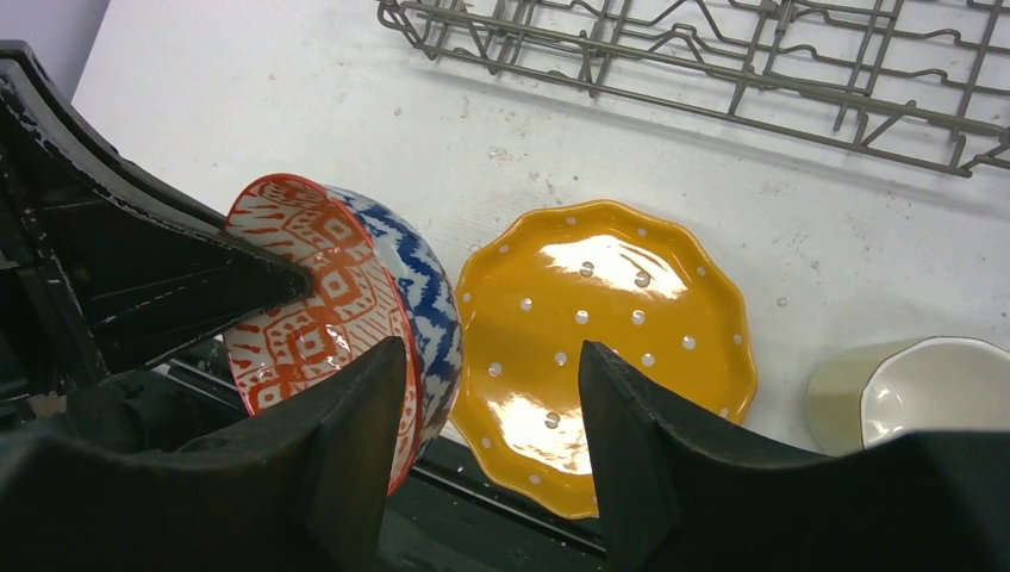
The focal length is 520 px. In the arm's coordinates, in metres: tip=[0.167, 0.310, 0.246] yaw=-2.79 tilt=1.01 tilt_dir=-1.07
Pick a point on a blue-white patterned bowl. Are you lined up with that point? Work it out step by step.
Blue-white patterned bowl: at (405, 253)
Spot straight below the gripper: (564, 348)
Gap right in the image ≈ -0.026 m
Gap up in the image ≈ 0.029 m
Image right, in the arm's axes = (cos(yaw), sin(yaw)) = (cos(-2.79), sin(-2.79)) = (-0.939, -0.344)
Image up, in the arm's axes = (-sin(yaw), cos(yaw)) = (0.344, -0.939)
Move = gap right · image right + gap up · image up = -0.026 · (-0.939, -0.344) + 0.029 · (0.344, -0.939) = (0.034, -0.018) m
Goal = tip + move = (0.167, 0.310) + (0.034, -0.018) = (0.201, 0.292) m
Length of the move = √(0.034² + (-0.018)²) = 0.038 m
Lined up (within 0.02 m)? 0.038 ≥ 0.02, so no
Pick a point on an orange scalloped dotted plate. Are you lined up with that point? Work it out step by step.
Orange scalloped dotted plate: at (598, 273)
Spot straight below the gripper: (564, 348)
Gap right in the image ≈ 0.023 m
Gap up in the image ≈ 0.050 m
Image right, in the arm's axes = (cos(yaw), sin(yaw)) = (cos(-2.79), sin(-2.79)) = (-0.939, -0.344)
Image up, in the arm's axes = (-sin(yaw), cos(yaw)) = (0.344, -0.939)
Move = gap right · image right + gap up · image up = 0.023 · (-0.939, -0.344) + 0.050 · (0.344, -0.939) = (-0.004, -0.055) m
Goal = tip + move = (0.167, 0.310) + (-0.004, -0.055) = (0.163, 0.255) m
Length of the move = √((-0.004)² + (-0.055)²) = 0.055 m
Lined up (within 0.02 m)? 0.055 ≥ 0.02, so no
